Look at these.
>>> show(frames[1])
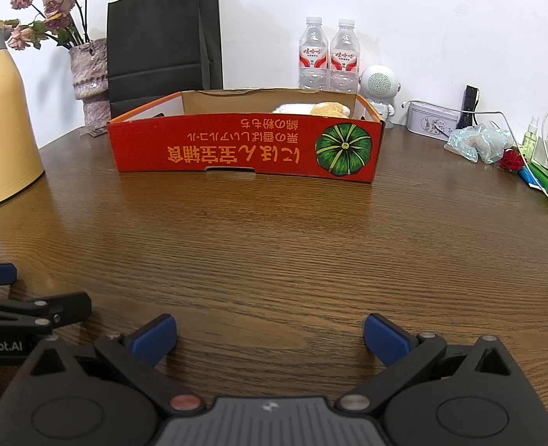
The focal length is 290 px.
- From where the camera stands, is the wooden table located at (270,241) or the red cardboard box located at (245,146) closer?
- the wooden table
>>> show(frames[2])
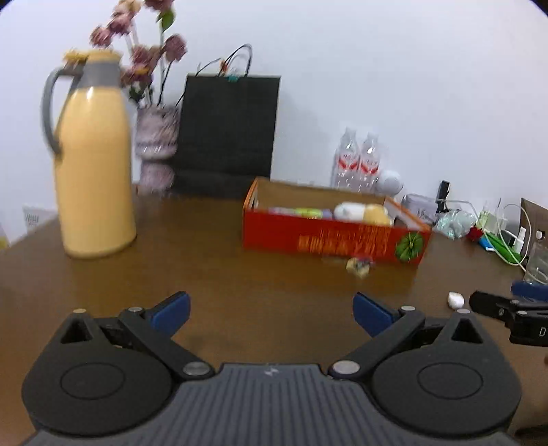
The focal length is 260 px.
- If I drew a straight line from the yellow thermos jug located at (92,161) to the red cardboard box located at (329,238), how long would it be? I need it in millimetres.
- 373 millimetres
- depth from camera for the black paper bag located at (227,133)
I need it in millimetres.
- 601 millimetres
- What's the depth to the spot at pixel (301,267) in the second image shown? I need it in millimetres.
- 381 millimetres
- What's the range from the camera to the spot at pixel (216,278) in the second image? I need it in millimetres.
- 329 millimetres
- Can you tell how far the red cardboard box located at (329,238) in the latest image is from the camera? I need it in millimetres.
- 397 millimetres
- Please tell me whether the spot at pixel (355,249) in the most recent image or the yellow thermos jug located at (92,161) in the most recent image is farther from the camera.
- the spot at pixel (355,249) in the most recent image
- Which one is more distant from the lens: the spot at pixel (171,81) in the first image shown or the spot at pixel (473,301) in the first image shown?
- the spot at pixel (171,81) in the first image shown
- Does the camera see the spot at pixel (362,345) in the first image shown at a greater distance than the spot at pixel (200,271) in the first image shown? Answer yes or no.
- no
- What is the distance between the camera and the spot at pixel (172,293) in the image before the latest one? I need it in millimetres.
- 174 millimetres
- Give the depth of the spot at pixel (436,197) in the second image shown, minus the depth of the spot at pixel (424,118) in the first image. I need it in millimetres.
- 229 millimetres
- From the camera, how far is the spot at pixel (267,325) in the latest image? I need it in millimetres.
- 259 millimetres
